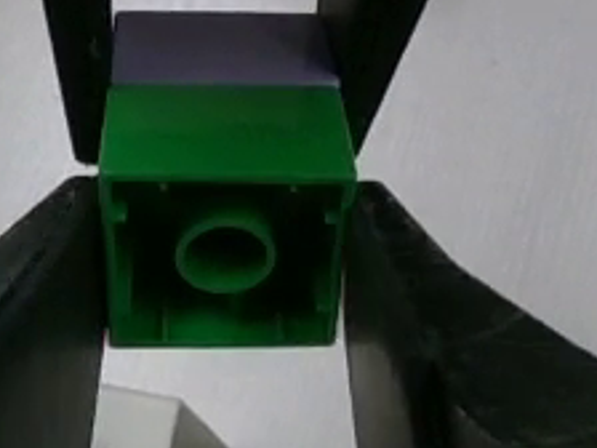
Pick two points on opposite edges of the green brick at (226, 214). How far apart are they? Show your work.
Physical span ≈ 3.6 cm
Edges: (226, 86), (226, 345)
Span in pixels = 345 - 86 = 259 px
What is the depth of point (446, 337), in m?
0.088
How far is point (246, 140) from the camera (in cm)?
13.4
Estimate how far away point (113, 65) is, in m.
0.145
